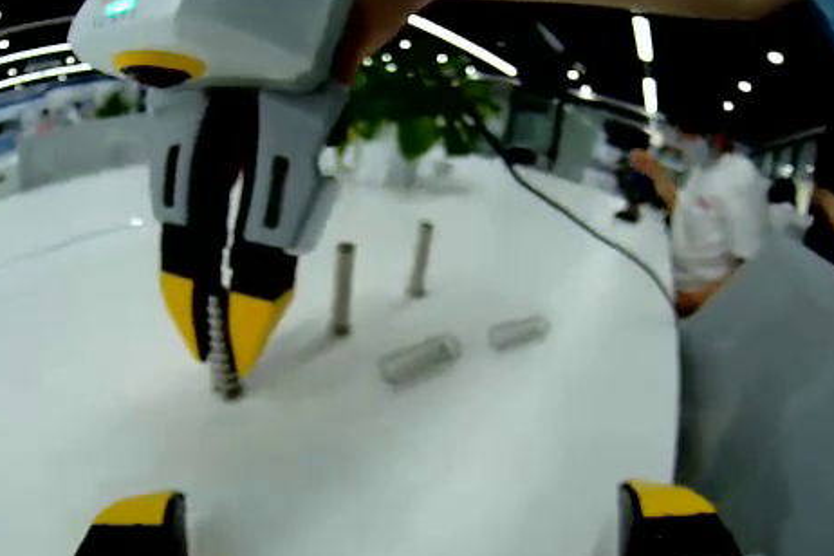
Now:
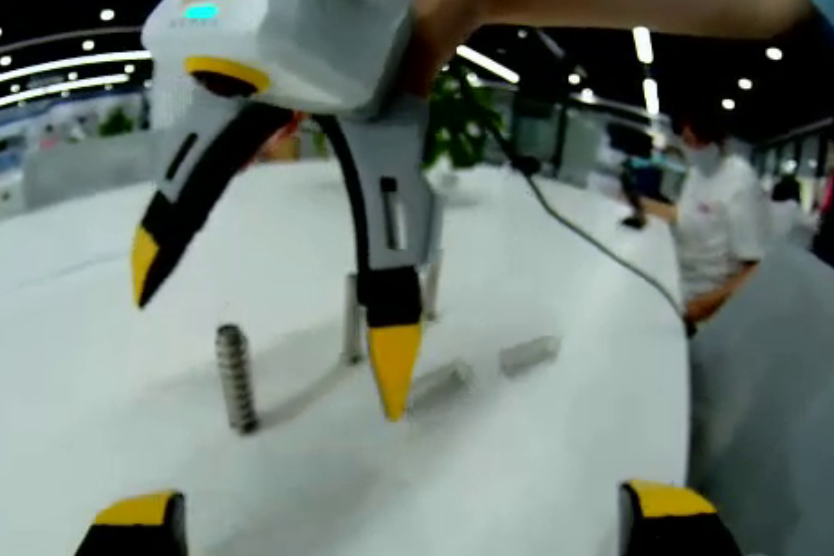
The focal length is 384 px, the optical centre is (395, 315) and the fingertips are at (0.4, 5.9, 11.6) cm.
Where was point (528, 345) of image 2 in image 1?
[518, 323]
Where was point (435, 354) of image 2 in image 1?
[423, 329]
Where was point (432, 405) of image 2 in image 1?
[420, 379]
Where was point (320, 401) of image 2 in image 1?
[306, 372]
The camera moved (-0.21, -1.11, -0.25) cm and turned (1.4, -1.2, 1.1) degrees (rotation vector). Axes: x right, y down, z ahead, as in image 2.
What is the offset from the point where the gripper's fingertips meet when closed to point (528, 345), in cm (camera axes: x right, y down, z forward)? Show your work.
Match in image 1: (518, 323)
Lens distortion: too large to triangulate
Estimated depth ~ 25.9 cm
Right of the camera ~ 9.3 cm
Down from the camera ~ 2.1 cm
From the fingertips = (right, down, depth) - fingertips = (9.3, 2.1, 25.9) - (0.4, 5.9, 11.6) = (8.9, -3.8, 14.3) cm
Between the fingers? no
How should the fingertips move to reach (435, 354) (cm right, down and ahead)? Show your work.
Match in image 1: (423, 329)
Lens distortion: small
With the camera's turn undone = (423, 329) rotated by (-1.4, 1.2, -1.1) degrees = (431, 338)
Parallax in y = 338 - 354 = -16 px
Pixels from centre = 338 - 315 = 23 px
Depth = (focal length * move down - pixels from centre * move ahead) / parallax = (384 * (-1.11) - 23 * (-0.25)) / (-16) = (-426.24 - (-5.75)) / (-16) = -420.49 / (-16) = 26.3 cm
Right of the camera = (x - centre x) * depth / focal length = (435 - 395) * 26.3 / 384 = 2.7 cm
Down from the camera = (y - centre y) * depth / focal length = (354 - 315) * 26.3 / 384 = 2.7 cm
From the fingertips = (right, down, depth) - fingertips = (2.7, 2.7, 26.3) - (0.4, 5.9, 11.6) = (2.3, -3.2, 14.7) cm
Between the fingers? no
